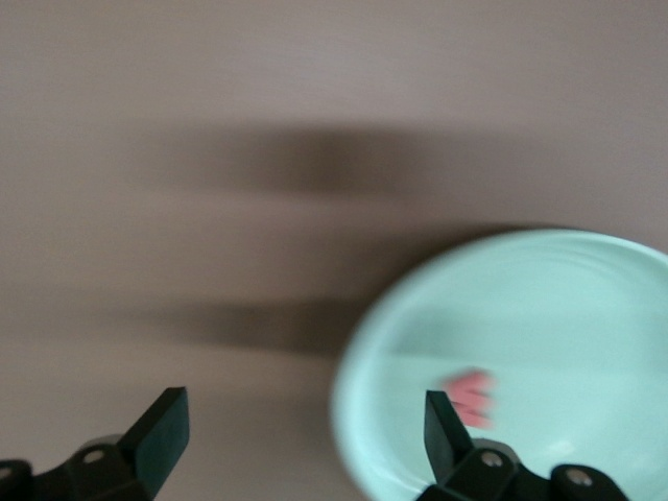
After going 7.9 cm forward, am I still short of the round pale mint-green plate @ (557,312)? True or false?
False
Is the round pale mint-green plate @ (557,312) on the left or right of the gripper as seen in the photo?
The answer is right.
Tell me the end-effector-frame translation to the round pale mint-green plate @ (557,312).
Move the gripper 12.9 cm right, 2.2 cm up and 5.1 cm forward.
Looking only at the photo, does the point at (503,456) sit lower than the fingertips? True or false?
True.
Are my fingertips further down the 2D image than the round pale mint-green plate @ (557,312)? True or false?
True.
